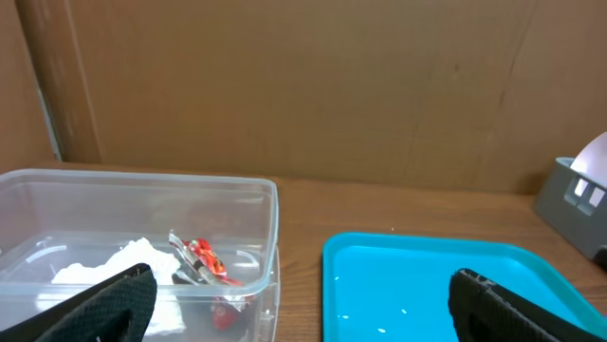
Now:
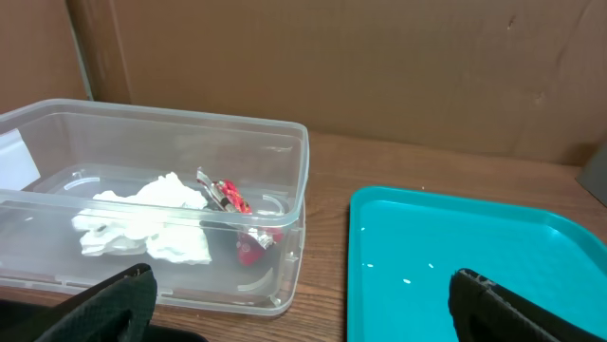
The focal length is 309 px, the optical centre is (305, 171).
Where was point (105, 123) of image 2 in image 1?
[73, 189]
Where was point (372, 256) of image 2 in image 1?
[347, 307]
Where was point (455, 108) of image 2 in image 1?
[417, 149]
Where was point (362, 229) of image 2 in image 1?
[336, 278]
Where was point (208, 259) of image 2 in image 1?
[182, 327]
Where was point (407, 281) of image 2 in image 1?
[382, 330]
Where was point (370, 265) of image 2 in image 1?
[345, 317]
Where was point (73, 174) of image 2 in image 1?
[37, 244]
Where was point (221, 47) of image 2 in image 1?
[191, 102]
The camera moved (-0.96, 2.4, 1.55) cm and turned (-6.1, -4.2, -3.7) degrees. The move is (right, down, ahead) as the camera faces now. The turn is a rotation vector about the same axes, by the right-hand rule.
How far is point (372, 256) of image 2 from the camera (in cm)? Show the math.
Same point in image 1: (347, 307)
Lens distortion: small
Corrected for the turn = (347, 307) rotated by (6.1, 4.2, 3.7) degrees = (361, 274)
Parallax in y = 274 − 256 = 18 px
Pixels from centre = 274 − 171 = 103 px
Depth = (focal length × move down − pixels from centre × move ahead) / parallax = (309 × 2.4 − 103 × 1.55) / 18 = (741.6 − 159.65) / 18 = 581.95 / 18 = 32.3 cm
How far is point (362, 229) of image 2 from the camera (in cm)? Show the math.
Same point in image 1: (336, 278)
Lens distortion: small
Corrected for the turn = (336, 278) rotated by (6.1, 4.2, 3.7) degrees = (352, 246)
Parallax in y = 246 − 229 = 17 px
Pixels from centre = 246 − 171 = 75 px
Depth = (focal length × move down − pixels from centre × move ahead) / parallax = (309 × 2.4 − 75 × 1.55) / 17 = (741.6 − 116.25) / 17 = 625.35 / 17 = 36.8 cm
